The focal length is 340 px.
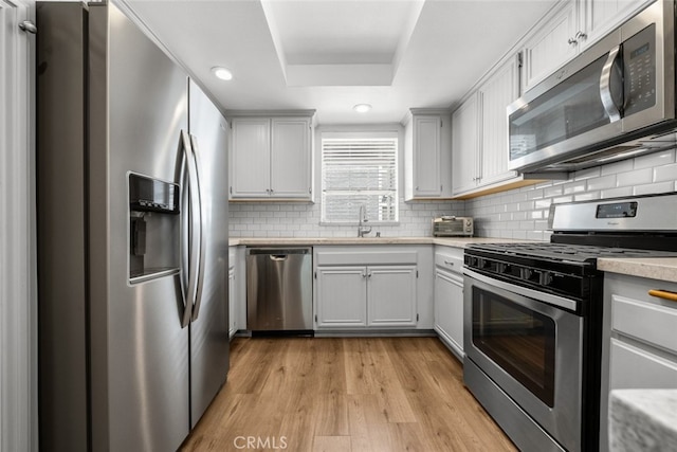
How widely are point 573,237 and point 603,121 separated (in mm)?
723

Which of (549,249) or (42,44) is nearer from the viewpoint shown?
(42,44)

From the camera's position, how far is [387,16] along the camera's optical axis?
2.26 metres

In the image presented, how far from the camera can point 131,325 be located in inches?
45.2

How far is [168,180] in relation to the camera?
53.5 inches

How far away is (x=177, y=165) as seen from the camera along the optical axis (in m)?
1.43

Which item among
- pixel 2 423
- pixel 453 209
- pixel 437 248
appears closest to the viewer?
pixel 2 423

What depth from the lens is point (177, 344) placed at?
56.4 inches

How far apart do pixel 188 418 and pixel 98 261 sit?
3.07 feet

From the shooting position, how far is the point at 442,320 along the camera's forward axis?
2809mm

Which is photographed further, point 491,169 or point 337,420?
point 491,169

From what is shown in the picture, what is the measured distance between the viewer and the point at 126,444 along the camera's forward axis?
44.5 inches

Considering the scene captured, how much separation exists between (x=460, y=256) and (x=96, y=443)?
218 centimetres

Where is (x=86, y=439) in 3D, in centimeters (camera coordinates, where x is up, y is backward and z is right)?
(-67, -106, -79)

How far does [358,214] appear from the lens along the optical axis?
3828 mm

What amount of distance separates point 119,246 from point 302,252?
2002 mm

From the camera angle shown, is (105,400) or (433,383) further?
(433,383)

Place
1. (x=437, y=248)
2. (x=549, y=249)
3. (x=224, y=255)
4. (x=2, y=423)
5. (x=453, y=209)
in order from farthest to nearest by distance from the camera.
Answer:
(x=453, y=209)
(x=437, y=248)
(x=224, y=255)
(x=549, y=249)
(x=2, y=423)

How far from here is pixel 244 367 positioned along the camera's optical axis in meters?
2.42

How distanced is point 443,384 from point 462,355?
33 centimetres

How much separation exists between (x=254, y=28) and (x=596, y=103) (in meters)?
1.85

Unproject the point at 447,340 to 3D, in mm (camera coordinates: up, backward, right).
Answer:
(-914, -2686, 876)

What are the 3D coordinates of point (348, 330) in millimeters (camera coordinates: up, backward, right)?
(-958, -3072, 92)
